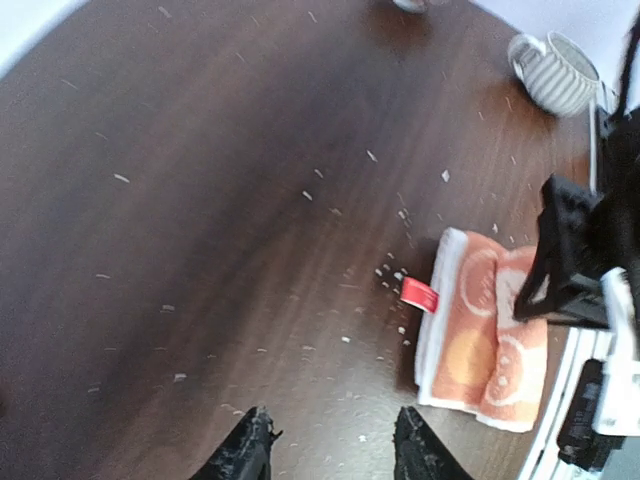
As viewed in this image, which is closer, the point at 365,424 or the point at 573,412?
the point at 573,412

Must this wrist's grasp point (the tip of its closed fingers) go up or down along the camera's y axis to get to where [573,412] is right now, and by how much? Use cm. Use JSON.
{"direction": "down", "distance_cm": 2.2}

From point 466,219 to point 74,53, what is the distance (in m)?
0.458

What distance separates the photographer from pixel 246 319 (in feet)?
0.730

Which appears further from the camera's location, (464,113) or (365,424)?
(464,113)

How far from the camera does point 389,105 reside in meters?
0.298

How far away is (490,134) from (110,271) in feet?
1.223

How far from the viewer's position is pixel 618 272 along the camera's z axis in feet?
0.393

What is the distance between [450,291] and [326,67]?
23.9 cm

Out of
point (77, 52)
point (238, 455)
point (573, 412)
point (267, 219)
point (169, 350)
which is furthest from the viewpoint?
point (77, 52)

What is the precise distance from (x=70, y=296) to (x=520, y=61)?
513 mm

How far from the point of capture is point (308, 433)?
0.206 m

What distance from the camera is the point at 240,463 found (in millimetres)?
64

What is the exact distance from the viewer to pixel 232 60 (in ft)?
0.940

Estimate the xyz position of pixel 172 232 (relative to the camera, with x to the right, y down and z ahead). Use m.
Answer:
(-0.115, -0.013, 0.231)

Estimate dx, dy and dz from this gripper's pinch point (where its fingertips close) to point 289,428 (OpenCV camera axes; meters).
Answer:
(-0.028, 0.068, 0.112)

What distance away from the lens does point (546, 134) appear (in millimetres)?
334

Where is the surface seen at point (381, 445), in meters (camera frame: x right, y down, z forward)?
(0.038, 0.139, 0.211)

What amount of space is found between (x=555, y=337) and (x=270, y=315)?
256 millimetres

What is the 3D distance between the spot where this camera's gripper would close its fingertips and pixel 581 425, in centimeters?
11.6

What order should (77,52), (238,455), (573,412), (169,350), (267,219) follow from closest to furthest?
1. (238,455)
2. (573,412)
3. (169,350)
4. (267,219)
5. (77,52)

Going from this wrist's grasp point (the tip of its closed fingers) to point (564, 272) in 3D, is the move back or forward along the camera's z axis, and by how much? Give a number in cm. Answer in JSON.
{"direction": "forward", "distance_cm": 3.4}

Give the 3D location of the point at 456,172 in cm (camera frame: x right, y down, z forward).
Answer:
(11.7, -7.1, 28.8)

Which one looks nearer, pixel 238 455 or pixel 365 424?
pixel 238 455

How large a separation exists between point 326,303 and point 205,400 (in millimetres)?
109

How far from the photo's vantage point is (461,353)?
0.728 ft

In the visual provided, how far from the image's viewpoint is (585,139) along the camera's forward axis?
353 mm
